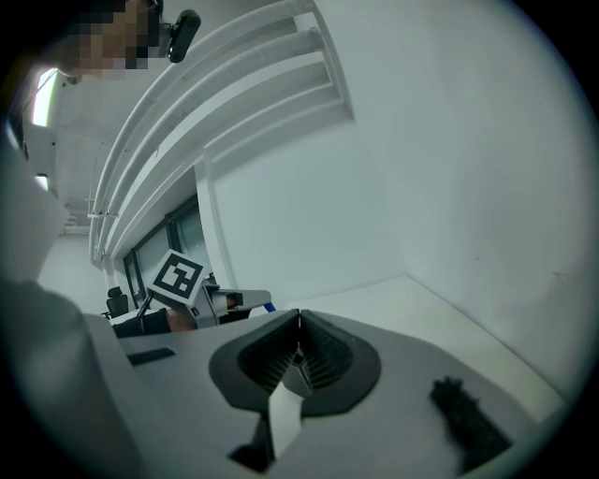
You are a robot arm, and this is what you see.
Operator: how far point (354,228) from point (430,193)
Give it in centimetres. Round it.
Robot: 36
Operator: If you measured from the camera, would point (354,228) or point (403,129) be closer?
Robot: point (403,129)
Operator: How far away from the viewer does point (430,247) sit? Give it in centimetres. Round it.
Robot: 35
Operator: Is point (430,193) farther from the camera than point (299,184), or is it the other way around?
Robot: point (299,184)
